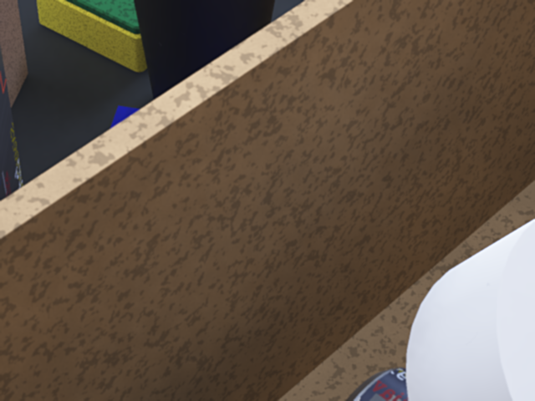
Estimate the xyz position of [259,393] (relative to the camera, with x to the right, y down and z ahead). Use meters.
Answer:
(-0.003, 0.082, 0.558)

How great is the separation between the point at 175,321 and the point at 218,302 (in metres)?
0.023

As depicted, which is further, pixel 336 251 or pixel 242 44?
pixel 336 251

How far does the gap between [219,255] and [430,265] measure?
19.3 centimetres

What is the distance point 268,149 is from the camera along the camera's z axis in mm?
440

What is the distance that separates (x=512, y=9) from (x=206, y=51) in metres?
0.162

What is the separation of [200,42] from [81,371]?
230mm

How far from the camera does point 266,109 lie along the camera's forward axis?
0.424 meters

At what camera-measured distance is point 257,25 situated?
62.6 centimetres

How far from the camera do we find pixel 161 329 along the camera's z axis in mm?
458

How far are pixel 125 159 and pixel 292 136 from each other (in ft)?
0.278

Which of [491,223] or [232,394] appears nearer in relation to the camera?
[232,394]

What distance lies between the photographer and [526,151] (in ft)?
2.079

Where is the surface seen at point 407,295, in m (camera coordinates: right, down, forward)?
(0.066, 0.045, 0.619)

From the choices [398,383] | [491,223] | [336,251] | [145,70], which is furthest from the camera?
[145,70]

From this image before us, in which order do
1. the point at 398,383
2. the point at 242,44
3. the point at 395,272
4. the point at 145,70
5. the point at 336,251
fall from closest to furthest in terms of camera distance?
1. the point at 242,44
2. the point at 398,383
3. the point at 336,251
4. the point at 395,272
5. the point at 145,70

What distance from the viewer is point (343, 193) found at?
505 mm

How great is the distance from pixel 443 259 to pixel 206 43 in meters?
0.153

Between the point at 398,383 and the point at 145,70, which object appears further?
the point at 145,70

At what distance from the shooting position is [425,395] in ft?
1.318

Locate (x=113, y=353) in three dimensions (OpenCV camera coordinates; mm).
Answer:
(-52, 51, 442)

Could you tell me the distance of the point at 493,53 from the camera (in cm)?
53.5

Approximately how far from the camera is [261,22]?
2.061 feet
